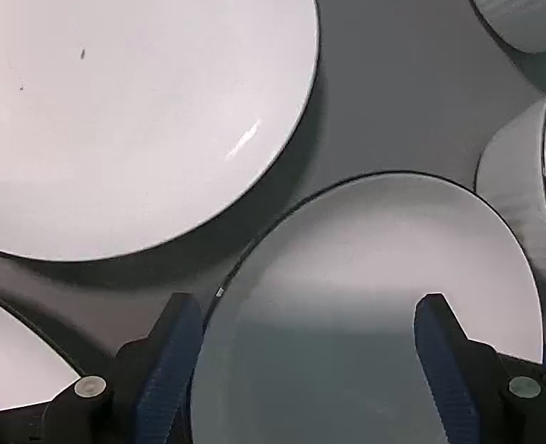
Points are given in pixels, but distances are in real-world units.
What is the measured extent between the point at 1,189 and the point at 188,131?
0.256ft

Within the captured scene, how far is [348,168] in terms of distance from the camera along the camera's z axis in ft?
0.688

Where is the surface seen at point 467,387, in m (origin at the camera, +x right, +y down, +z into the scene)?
(0.038, 0.034, 0.078)

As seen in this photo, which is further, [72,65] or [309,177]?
[309,177]

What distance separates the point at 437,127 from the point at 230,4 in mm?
133

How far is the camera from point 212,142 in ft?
0.556

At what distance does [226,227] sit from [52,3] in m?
0.127

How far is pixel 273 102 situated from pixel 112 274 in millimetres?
96

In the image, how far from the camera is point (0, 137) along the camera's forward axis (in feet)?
0.487

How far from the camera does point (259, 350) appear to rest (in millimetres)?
175

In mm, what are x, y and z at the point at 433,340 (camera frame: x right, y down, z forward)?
(38, 29, 99)

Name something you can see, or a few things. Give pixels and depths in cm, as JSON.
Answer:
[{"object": "larger plate", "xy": [94, 48], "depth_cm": 16.4}, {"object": "grey table", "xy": [380, 6], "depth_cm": 22.8}]

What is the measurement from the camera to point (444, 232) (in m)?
0.193

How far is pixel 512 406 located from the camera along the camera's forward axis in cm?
7.0

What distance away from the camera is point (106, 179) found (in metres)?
0.156

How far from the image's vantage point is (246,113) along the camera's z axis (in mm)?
174

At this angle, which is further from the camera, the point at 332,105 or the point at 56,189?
the point at 332,105
